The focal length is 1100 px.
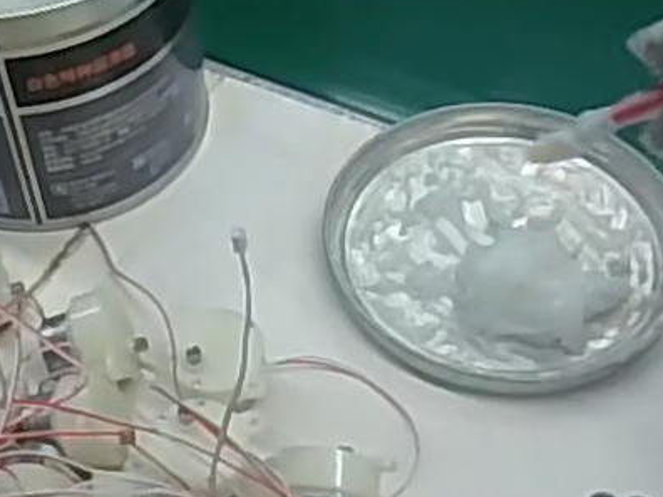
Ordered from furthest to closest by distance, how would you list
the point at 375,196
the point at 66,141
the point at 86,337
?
the point at 375,196, the point at 66,141, the point at 86,337

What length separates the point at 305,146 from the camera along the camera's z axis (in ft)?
1.483

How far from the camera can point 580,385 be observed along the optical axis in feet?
1.242

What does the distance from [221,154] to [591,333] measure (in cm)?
16.3

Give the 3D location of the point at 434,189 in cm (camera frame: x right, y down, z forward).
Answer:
(4.0, -2.3, 43.8)

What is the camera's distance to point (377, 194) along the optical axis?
43.3cm

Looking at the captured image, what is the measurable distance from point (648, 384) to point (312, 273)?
0.124 meters

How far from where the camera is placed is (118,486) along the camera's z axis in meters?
0.319

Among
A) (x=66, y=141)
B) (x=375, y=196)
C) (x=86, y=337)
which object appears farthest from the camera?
(x=375, y=196)

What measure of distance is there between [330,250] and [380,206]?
3.3 centimetres

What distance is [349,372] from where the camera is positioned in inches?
14.99

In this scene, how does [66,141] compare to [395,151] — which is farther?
[395,151]

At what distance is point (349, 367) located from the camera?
15.08 inches

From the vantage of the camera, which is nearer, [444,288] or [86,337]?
[86,337]

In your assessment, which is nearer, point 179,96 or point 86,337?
point 86,337

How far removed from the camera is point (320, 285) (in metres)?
0.411

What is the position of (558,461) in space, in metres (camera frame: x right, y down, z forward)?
(0.073, 0.069, 0.362)

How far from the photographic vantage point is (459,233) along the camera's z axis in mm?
427

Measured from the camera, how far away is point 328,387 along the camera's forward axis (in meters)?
0.375

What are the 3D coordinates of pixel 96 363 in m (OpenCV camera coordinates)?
(-0.076, 0.037, 0.352)

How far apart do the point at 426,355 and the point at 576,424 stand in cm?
5.5

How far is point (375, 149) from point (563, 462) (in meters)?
0.147
